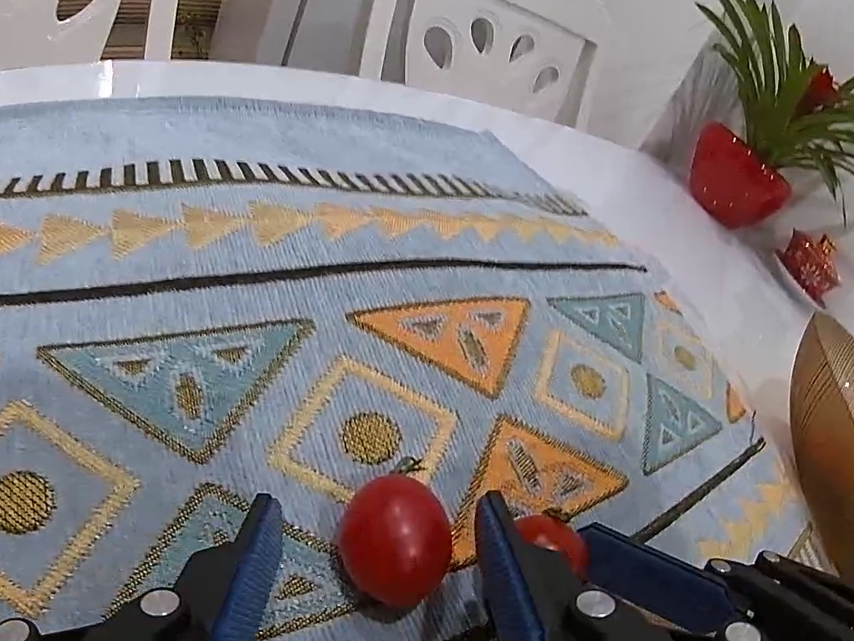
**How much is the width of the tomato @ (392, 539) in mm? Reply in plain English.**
Width-wise, the tomato @ (392, 539) comes in at 28 millimeters.

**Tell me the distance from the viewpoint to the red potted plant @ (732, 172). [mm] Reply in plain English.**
The picture puts the red potted plant @ (732, 172) at a depth of 512 millimeters.

